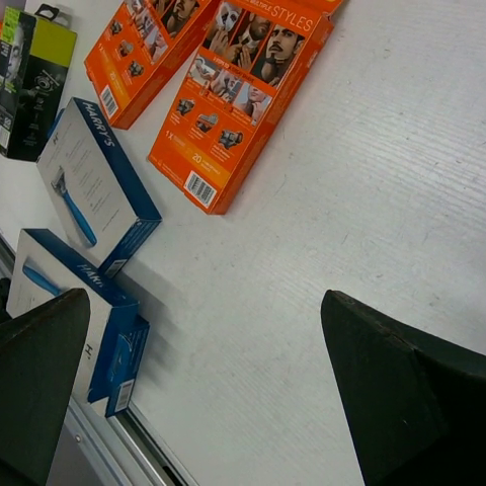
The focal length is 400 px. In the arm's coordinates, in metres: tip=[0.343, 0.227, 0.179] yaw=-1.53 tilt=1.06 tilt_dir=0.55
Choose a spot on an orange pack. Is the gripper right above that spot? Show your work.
Orange pack: at (260, 48)
Going straight down, the gripper lands at: (363, 268)
Offset right in the picture: about -0.068 m
Offset up in the picture: about 0.169 m
Picture right, in the arm's axes = (cos(yaw), sin(yaw)) = (cos(-1.53), sin(-1.53)) = (0.041, -0.999)
Picture up, in the arm's axes = (-sin(yaw), cos(yaw)) = (0.999, 0.041)
Move = offset right * picture right + offset up * picture up = -0.068 * (0.041, -0.999) + 0.169 * (0.999, 0.041) = (0.166, 0.075) m
New position = tip + move = (0.343, 0.227) + (0.166, 0.075) = (0.509, 0.302) m
Length of the move = sqrt(0.166^2 + 0.075^2) = 0.182 m
Lined up (within 0.02 m)? 0.182 >= 0.02, so no
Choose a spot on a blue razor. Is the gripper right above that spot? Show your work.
Blue razor: at (60, 181)
Going straight down, the gripper lands at: (363, 268)
Offset right in the picture: about -0.343 m
Offset up in the picture: about 0.090 m
Picture right, in the arm's axes = (cos(yaw), sin(yaw)) = (cos(-1.53), sin(-1.53)) = (0.041, -0.999)
Picture up, in the arm's axes = (-sin(yaw), cos(yaw)) = (0.999, 0.041)
Move = offset right * picture right + offset up * picture up = -0.343 * (0.041, -0.999) + 0.090 * (0.999, 0.041) = (0.076, 0.346) m
New position = tip + move = (0.343, 0.227) + (0.076, 0.346) = (0.419, 0.573) m
Length of the move = sqrt(0.076^2 + 0.346^2) = 0.354 m
Lined up (within 0.02 m)? 0.354 >= 0.02, so no
